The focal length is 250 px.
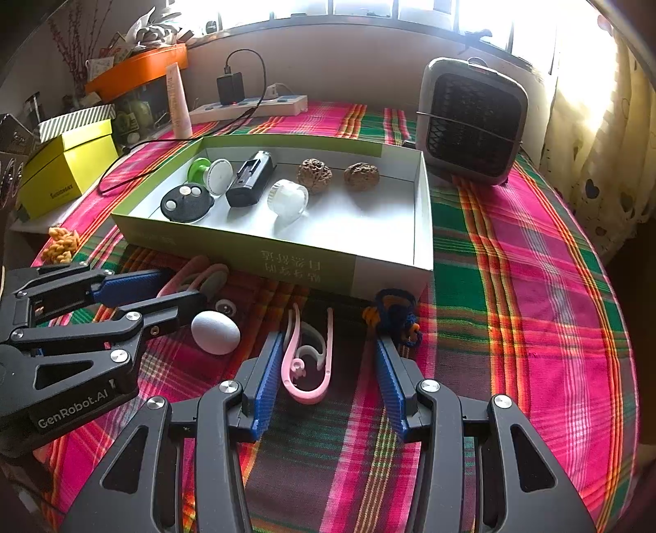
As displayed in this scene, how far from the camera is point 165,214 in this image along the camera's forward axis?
0.546 feet

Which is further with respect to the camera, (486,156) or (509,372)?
(486,156)

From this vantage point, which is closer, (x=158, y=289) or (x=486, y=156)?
(x=158, y=289)

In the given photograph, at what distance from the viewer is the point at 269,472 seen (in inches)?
3.35

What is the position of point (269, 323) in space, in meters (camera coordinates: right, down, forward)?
(-0.031, 0.026, 0.134)

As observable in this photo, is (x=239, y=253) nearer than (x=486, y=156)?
Yes

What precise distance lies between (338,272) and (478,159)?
0.682 ft

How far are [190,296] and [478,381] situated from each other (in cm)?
15.8

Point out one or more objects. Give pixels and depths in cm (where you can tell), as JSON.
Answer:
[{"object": "shallow green box", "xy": [230, 250], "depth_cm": 13.8}, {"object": "grey fan heater", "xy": [471, 121], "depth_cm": 18.4}, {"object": "blue-orange knot", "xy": [395, 313], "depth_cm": 11.9}, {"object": "yellow box", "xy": [66, 168]}]

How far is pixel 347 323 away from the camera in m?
0.133

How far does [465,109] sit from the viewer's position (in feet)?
0.583

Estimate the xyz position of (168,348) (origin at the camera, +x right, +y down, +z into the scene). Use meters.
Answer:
(-0.091, 0.042, 0.121)

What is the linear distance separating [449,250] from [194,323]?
170 millimetres

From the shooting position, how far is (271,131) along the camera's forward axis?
12.21 inches

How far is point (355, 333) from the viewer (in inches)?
5.11

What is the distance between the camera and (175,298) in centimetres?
10.9

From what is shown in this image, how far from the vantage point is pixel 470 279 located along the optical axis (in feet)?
0.494

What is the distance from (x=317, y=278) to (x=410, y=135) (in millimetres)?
305
